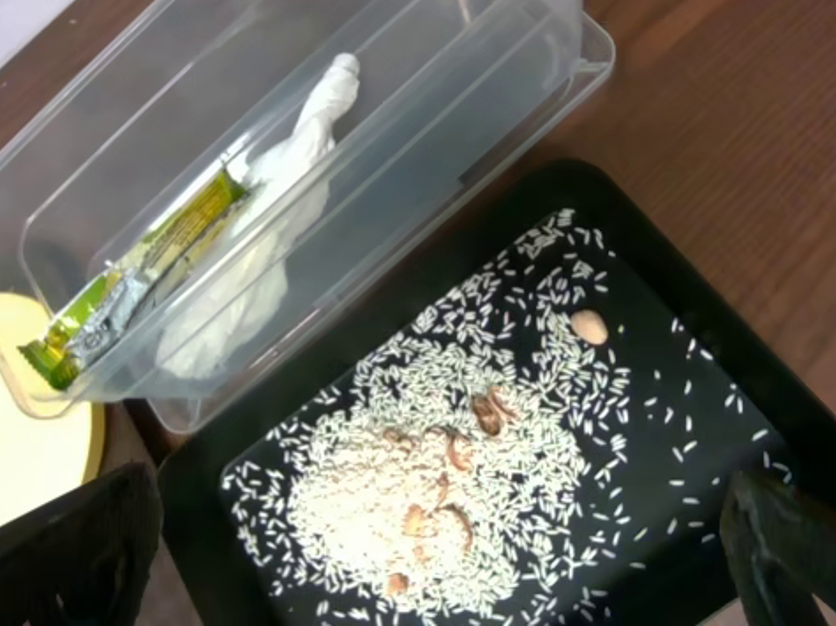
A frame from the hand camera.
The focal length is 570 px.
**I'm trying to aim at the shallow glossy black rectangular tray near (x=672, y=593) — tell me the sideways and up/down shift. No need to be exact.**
10 cm to the right, then 14 cm down

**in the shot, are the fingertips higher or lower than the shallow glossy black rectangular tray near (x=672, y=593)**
higher

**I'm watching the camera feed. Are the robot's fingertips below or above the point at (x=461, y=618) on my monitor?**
above

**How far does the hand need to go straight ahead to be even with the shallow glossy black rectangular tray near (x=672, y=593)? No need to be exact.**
10 cm

